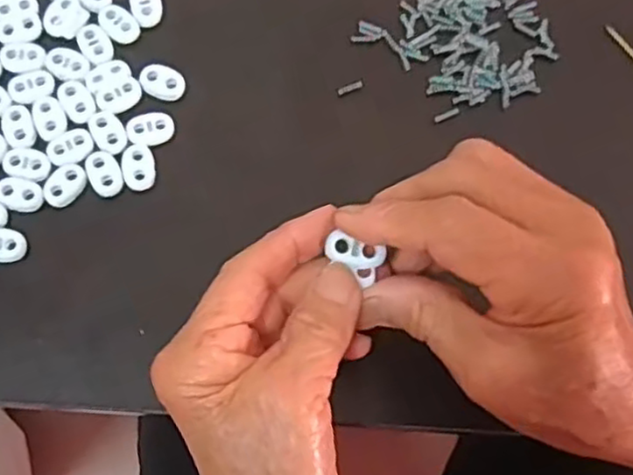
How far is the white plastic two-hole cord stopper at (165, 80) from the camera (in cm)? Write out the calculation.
Opposite edges: (139, 82), (186, 83)
Physical size: about 2.2 cm
Size in the image = sqrt((186 - 139)^2 + (83 - 82)^2) = 47 px
Focal length: about 690 px
Depth = focal length * physical size / size in the image = 690 * 2.2 / 47 = 32.3 cm
